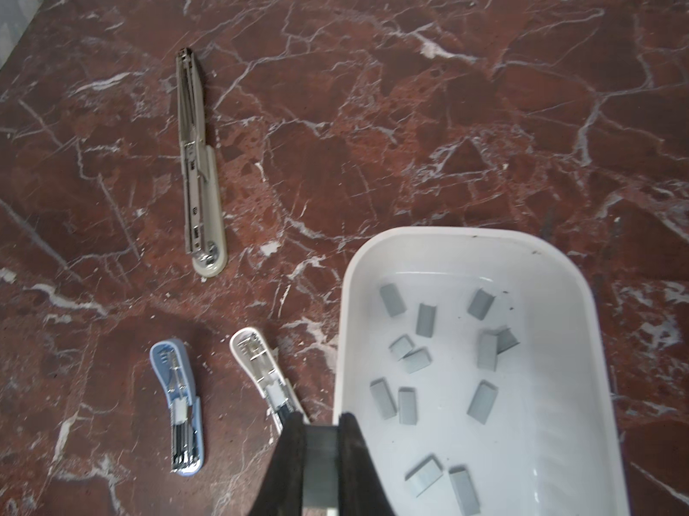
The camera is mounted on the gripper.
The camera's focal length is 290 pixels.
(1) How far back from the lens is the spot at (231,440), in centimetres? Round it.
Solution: 25 cm
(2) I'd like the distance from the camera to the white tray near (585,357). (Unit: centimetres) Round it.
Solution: 21 cm
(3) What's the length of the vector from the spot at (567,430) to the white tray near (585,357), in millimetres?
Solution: 62 mm
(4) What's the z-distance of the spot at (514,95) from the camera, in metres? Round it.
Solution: 0.33 m
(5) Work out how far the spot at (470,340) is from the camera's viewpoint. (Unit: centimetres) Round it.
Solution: 26 cm
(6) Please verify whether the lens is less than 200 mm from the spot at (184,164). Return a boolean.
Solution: false
